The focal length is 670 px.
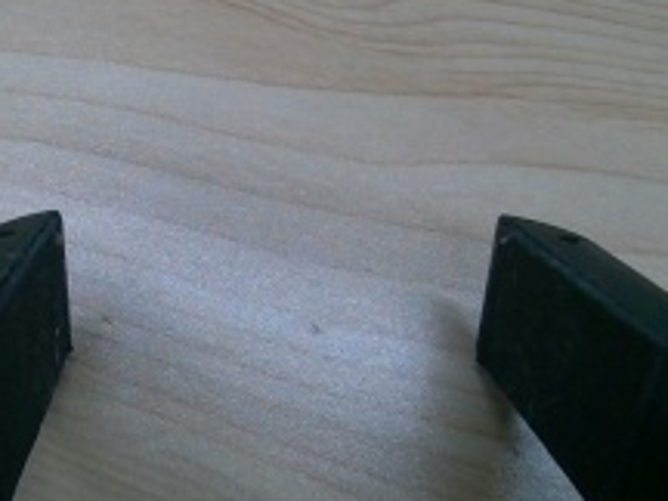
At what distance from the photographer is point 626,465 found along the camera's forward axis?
0.229ft

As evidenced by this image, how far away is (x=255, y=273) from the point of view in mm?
110

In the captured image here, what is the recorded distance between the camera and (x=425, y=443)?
0.102 metres

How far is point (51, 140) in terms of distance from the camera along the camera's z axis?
4.55 inches

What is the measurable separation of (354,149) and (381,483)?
0.058m

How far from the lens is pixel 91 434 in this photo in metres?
0.094

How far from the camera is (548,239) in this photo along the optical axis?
3.44 inches

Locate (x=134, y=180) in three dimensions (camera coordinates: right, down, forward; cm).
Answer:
(-3.5, -1.2, 11.4)

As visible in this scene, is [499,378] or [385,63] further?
[385,63]

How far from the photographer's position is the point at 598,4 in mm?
150

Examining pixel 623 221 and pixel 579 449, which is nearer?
pixel 579 449

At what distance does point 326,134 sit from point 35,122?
0.177ft

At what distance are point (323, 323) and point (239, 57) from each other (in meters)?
0.057

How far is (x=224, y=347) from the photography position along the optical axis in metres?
0.104

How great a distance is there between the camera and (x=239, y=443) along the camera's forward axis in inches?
3.84

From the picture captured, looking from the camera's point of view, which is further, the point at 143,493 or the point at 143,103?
the point at 143,103

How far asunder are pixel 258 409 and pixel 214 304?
0.71 inches

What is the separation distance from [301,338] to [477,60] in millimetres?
69

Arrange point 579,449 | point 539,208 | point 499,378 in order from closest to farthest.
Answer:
point 579,449, point 499,378, point 539,208

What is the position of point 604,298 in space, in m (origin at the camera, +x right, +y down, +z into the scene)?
(0.027, 0.005, 0.074)

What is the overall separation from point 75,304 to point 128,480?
2.9cm

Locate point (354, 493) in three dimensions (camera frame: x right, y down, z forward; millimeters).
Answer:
(2, 34, 97)

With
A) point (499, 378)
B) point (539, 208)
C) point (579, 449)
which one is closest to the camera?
point (579, 449)
